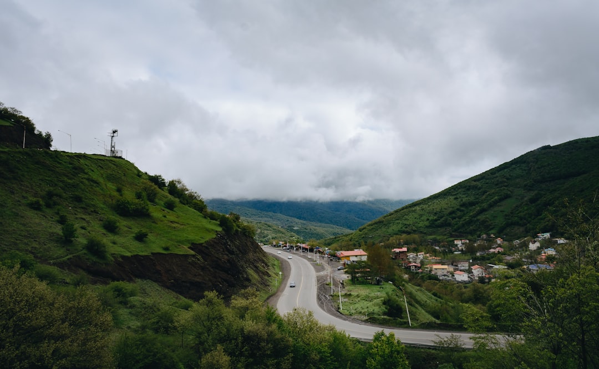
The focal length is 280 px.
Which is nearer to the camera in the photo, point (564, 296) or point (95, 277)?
point (564, 296)

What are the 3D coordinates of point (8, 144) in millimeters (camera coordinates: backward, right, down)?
(-40875, -41953, -5748)

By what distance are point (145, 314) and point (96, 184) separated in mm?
28545

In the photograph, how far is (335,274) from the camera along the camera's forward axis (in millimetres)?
79125

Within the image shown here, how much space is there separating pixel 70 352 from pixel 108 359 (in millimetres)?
2072

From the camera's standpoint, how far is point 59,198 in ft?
119

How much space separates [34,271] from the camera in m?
24.0

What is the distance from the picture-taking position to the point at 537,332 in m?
21.2

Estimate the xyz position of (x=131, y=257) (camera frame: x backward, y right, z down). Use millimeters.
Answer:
(-34406, -20395, 8870)

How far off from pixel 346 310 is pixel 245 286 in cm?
1825

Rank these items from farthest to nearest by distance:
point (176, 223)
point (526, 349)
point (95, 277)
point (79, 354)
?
1. point (176, 223)
2. point (95, 277)
3. point (526, 349)
4. point (79, 354)

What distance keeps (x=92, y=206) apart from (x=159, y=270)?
1402 cm

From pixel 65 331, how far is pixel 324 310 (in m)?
40.2

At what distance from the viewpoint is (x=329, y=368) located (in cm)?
2677

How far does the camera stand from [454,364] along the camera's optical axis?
31.4 m

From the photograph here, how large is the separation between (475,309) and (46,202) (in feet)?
157

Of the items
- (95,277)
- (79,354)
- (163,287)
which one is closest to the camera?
(79,354)

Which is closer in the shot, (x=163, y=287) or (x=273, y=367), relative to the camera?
(x=273, y=367)

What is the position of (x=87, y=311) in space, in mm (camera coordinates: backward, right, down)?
(-19297, -14379, 8593)

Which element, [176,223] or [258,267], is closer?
[176,223]

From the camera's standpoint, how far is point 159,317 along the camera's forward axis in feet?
82.0

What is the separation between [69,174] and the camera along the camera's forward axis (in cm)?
4172

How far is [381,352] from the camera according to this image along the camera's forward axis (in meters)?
28.2
